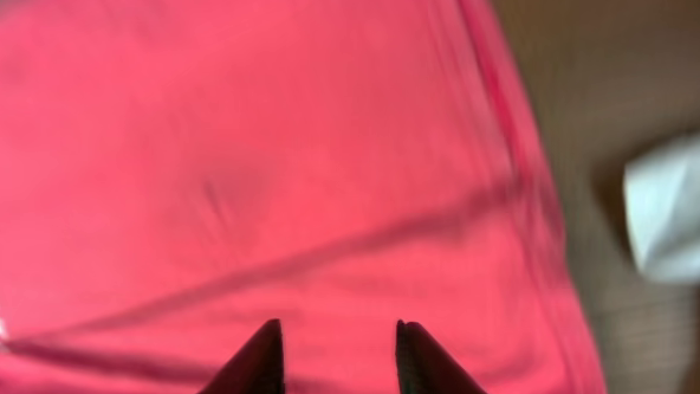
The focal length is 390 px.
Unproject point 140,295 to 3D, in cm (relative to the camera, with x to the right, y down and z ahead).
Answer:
(-13.0, 6.1, 23.6)

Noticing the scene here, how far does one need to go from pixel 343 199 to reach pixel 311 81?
2.48 inches

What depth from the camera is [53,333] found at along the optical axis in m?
0.256

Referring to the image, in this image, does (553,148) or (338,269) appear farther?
(338,269)

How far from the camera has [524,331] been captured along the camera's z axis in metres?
0.188

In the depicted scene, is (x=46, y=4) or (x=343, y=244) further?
(x=46, y=4)

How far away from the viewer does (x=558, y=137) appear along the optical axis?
17.5cm

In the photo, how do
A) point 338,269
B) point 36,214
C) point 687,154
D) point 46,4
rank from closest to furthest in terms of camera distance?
point 687,154
point 338,269
point 46,4
point 36,214

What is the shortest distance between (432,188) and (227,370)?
14.2 centimetres

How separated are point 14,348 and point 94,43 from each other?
21.8cm

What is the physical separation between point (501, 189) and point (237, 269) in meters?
0.149

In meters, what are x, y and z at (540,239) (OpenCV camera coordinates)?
(0.090, 0.020, 0.181)

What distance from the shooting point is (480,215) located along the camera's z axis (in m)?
0.186

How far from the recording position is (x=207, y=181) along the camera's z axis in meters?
0.217

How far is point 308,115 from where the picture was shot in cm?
20.0

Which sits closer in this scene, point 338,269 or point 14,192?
point 338,269

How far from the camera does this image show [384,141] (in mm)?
192

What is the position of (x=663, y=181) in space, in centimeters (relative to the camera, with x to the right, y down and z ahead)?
(13.1, -0.6, 15.9)

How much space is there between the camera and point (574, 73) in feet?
0.558

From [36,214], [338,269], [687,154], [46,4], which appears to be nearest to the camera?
[687,154]

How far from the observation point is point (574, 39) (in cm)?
16.9

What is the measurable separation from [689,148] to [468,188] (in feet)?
0.293
